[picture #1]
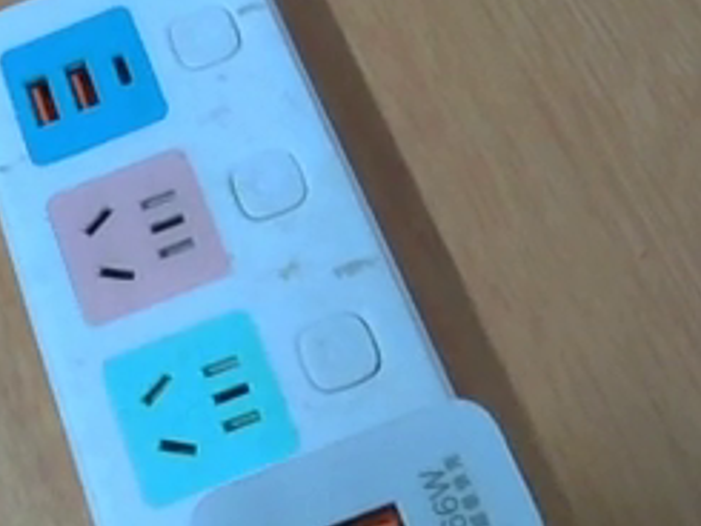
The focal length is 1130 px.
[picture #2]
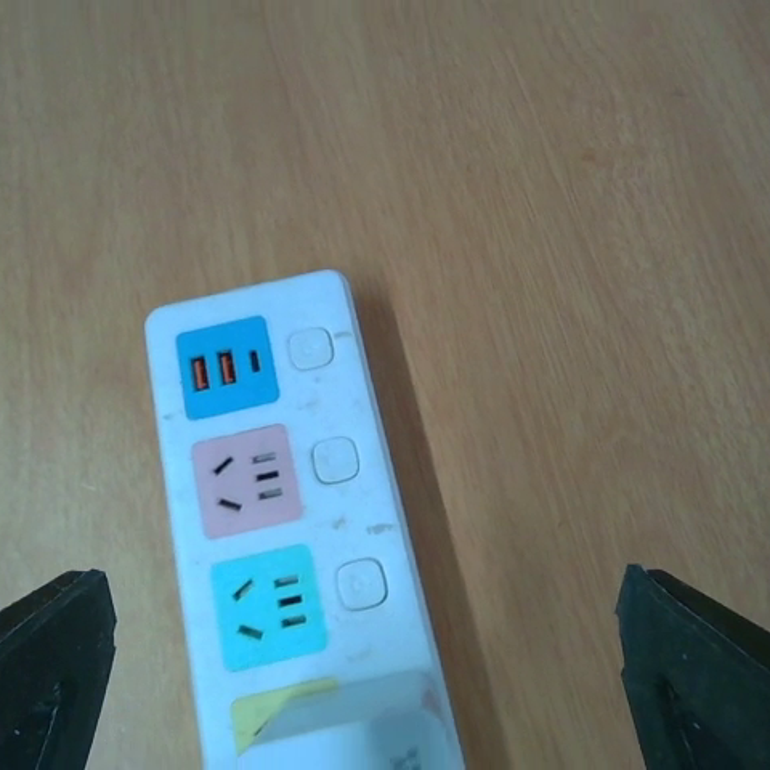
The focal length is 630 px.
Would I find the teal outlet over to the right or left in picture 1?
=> left
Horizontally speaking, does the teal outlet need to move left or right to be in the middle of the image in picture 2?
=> right
